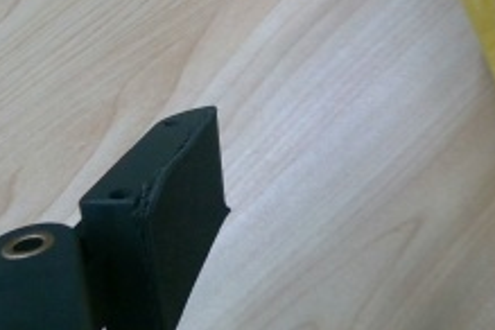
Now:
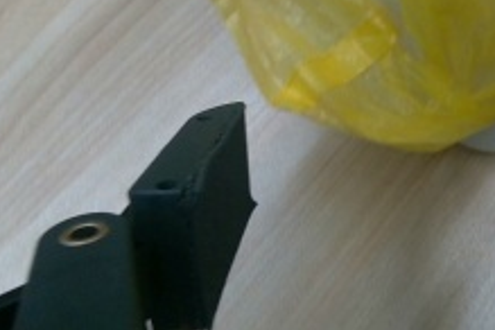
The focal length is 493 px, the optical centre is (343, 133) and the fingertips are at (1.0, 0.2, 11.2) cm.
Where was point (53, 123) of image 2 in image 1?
[267, 115]
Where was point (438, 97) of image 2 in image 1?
out of view
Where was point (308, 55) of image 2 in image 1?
out of view
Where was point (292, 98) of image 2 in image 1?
out of view
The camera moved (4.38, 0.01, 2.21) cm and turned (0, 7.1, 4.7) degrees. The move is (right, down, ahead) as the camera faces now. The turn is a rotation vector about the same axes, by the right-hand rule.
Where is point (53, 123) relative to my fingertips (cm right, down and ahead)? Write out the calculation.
Same point in image 1: (267, 115)
Lens distortion: small
Without the rotation = (267, 115) rotated by (0, -7.1, -4.7) degrees = (202, 124)
Shift in x = 202 − 53 = 149 px
Pixels from centre = 202 − 343 = -141 px
Depth = (focal length × move right − pixels from centre × move ahead) ÷ shift = (493 × 4.38 − (-141) × 2.21) ÷ 149 = (2159.34 − (-311.61)) ÷ 149 = 2470.95 ÷ 149 = 16.6 cm
Right of the camera = (x − centre x) × depth ÷ focal length = (53 − 343) × 16.6 ÷ 493 = -9.8 cm
Down from the camera = (y − centre y) × depth ÷ focal length = (123 − 133) × 16.6 ÷ 493 = -0.3 cm
Offset = (right, down, depth) − fingertips = (-9.8, -0.3, 16.6) − (1.0, 0.2, 11.2) = (-10.8, -0.5, 5.4) cm
Between the fingers? no
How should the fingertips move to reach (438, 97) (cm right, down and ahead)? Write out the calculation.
Same point in image 1: out of view, so can't triangulate
Estimated depth ≈ 10.5 cm
Right of the camera = (x − centre x) × depth ÷ focal length = (438 − 343) × 10.5 ÷ 493 = 2.0 cm
Down from the camera = (y − centre y) × depth ÷ focal length = (97 − 133) × 10.5 ÷ 493 = -0.8 cm
Offset = (right, down, depth) − fingertips = (2.0, -0.8, 10.5) − (1.0, 0.2, 11.2) = (1.0, -1.0, -0.7) cm
Between the fingers? maybe
